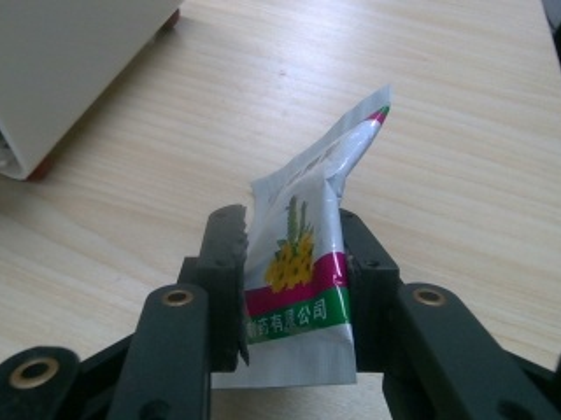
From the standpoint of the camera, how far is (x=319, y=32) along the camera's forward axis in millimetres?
238

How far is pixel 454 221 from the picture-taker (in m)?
0.169

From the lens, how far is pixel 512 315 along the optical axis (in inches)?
5.79

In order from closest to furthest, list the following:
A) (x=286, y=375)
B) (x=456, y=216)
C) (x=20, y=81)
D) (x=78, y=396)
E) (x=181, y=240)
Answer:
(x=78, y=396) → (x=286, y=375) → (x=20, y=81) → (x=181, y=240) → (x=456, y=216)

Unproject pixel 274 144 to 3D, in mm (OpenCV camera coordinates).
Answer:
(-3, -31, 178)

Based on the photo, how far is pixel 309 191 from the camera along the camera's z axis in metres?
0.086

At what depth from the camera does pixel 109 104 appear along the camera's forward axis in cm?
17.6

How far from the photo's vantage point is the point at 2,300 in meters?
0.118

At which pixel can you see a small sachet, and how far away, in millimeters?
(304, 263), 80 millimeters

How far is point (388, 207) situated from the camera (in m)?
0.167

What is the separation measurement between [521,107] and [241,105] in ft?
0.511

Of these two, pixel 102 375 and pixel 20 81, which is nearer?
pixel 102 375

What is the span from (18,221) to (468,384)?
0.493 feet

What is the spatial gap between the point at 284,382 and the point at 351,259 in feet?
0.094

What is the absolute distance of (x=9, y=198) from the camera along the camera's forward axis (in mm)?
140

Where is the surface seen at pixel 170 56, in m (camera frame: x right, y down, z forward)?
(-0.060, -0.084, 0.203)

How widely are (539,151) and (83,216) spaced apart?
0.217m

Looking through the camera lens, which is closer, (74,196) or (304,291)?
(304,291)
